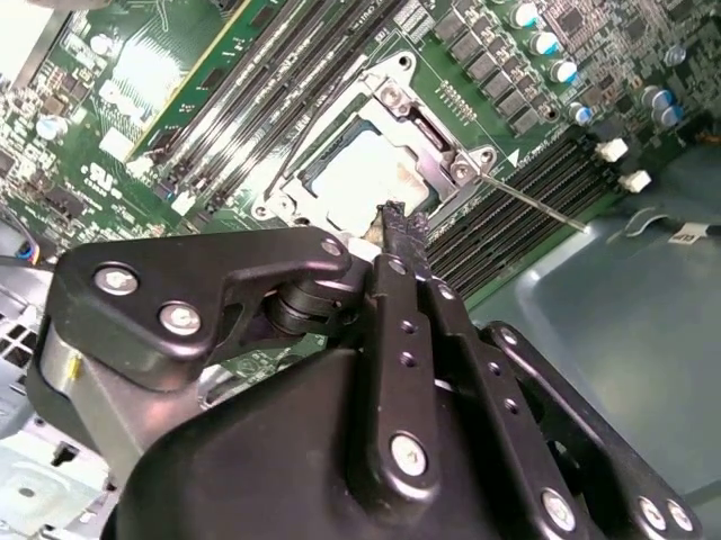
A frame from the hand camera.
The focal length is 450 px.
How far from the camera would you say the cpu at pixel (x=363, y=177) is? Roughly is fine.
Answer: approx. 20 cm
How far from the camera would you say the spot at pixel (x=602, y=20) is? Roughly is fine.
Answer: approx. 18 cm
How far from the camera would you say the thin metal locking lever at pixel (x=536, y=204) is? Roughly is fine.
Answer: approx. 21 cm
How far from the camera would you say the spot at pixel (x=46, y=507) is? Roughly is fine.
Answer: approx. 20 cm
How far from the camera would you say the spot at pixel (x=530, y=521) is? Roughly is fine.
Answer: approx. 6 cm
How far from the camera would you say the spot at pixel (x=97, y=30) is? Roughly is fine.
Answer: approx. 18 cm
